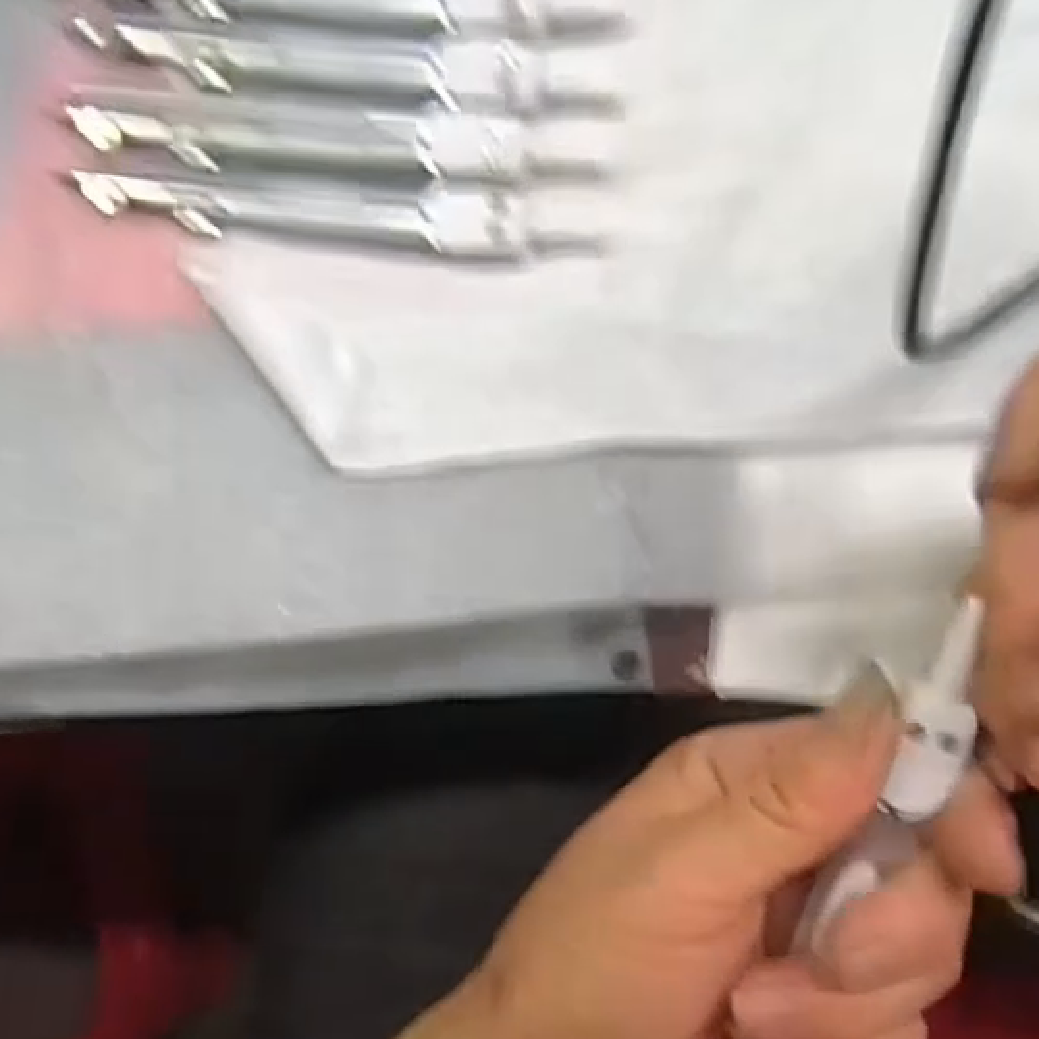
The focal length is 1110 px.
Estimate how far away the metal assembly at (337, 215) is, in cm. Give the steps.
Opposite edges: (97, 212), (600, 233)
Actual span ≈ 11.9 cm
Span in pixels = √((600 − 97)² + (233 − 212)²) = 503 px
Depth = focal length × actual span ÷ span in pixels = 1110 × 11.9 ÷ 503 = 26.3 cm
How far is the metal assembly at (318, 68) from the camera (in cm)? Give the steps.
Opposite edges: (99, 50), (616, 85)
Actual span ≈ 12.1 cm
Span in pixels = √((616 − 99)² + (85 − 50)²) = 518 px
Depth = focal length × actual span ÷ span in pixels = 1110 × 12.1 ÷ 518 = 25.9 cm
